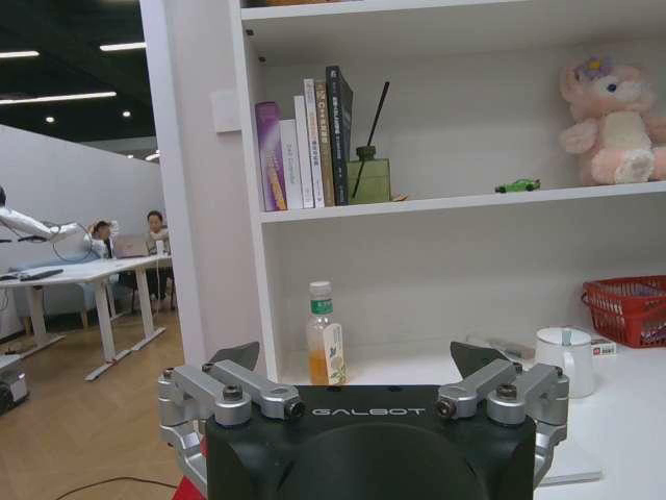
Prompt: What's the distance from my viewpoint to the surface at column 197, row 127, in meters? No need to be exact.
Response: 0.95 m.

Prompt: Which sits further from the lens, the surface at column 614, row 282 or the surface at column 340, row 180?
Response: The surface at column 614, row 282.

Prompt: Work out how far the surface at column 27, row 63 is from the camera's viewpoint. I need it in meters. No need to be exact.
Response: 4.91 m.

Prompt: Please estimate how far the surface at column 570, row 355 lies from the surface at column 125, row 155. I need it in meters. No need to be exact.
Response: 5.98 m.

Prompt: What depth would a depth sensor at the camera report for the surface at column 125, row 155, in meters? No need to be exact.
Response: 5.49 m.

